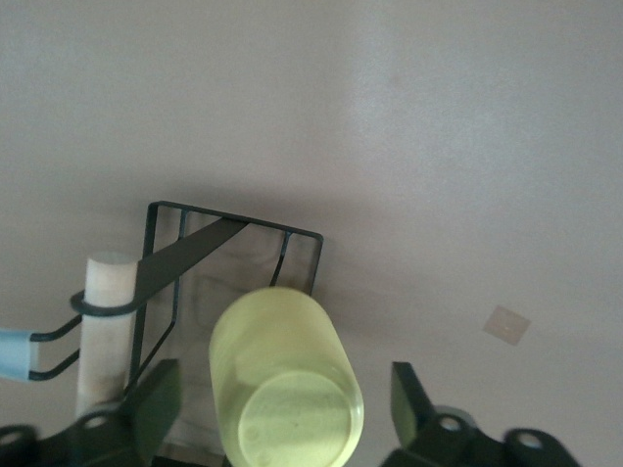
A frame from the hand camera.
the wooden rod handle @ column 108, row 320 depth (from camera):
11.0 centimetres
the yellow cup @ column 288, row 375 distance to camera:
14.9 centimetres
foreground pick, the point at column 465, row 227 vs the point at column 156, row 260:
The point at column 156, row 260
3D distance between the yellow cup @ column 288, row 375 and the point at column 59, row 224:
24.7 centimetres
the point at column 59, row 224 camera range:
29.6 centimetres
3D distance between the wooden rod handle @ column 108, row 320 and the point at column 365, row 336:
21.9 centimetres
